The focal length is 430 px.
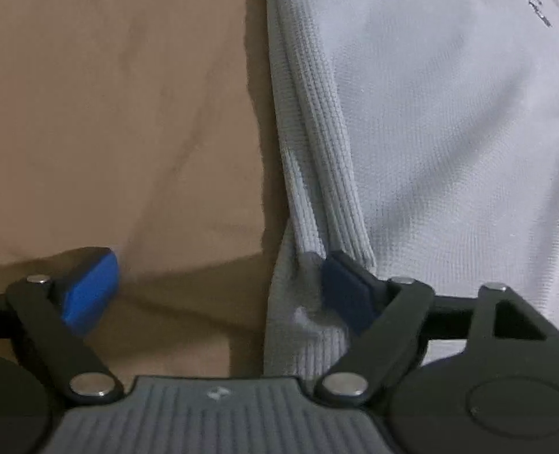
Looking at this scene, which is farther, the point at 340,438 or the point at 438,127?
the point at 438,127

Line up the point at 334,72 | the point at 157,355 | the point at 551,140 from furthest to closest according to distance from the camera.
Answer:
1. the point at 551,140
2. the point at 334,72
3. the point at 157,355

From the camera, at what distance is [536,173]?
29.2cm

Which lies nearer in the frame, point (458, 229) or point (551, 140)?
point (458, 229)

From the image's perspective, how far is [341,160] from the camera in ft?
0.66

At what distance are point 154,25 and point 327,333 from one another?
0.18m

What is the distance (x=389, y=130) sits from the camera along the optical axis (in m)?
0.23

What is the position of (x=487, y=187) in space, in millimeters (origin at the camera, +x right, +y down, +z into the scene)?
(136, -23, 257)

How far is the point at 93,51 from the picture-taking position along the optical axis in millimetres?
187

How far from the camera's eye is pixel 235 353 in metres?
0.17

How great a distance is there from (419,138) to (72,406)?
0.23m

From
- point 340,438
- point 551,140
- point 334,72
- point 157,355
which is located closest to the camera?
point 340,438

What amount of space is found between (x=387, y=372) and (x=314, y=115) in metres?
0.15

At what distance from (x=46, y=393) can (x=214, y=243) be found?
12.8 centimetres

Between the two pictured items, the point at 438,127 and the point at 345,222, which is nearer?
the point at 345,222

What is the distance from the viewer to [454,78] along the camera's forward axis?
280 mm

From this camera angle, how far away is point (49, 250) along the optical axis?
0.509ft

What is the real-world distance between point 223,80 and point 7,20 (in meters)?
0.12

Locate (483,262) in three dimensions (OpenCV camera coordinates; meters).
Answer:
(0.121, 0.023, 0.235)

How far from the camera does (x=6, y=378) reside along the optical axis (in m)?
0.06

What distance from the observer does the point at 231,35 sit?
0.22m

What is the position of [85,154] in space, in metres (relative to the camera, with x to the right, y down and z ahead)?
(-0.084, -0.031, 0.172)

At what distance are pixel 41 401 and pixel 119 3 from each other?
0.21m
